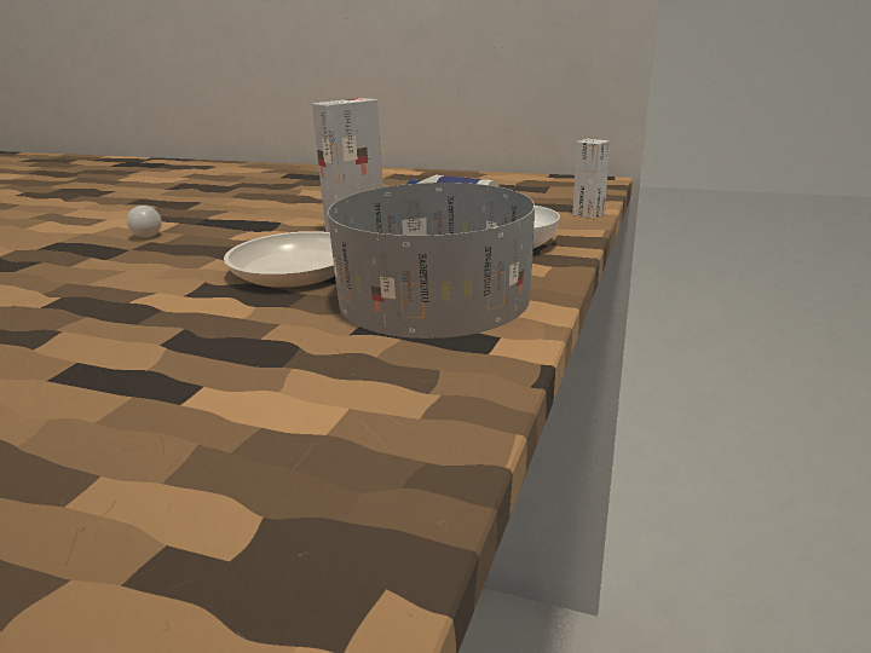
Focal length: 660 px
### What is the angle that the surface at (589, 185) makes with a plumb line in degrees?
1

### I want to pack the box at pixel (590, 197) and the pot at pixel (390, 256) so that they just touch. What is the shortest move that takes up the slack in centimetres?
21

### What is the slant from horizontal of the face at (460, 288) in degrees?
89

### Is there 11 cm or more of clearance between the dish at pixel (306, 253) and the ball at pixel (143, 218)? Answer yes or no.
Yes

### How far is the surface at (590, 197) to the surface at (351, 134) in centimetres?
29

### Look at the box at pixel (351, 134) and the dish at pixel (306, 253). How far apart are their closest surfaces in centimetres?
4

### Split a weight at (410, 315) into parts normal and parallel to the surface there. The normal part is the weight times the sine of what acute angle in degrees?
2

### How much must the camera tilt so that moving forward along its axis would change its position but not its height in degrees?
25

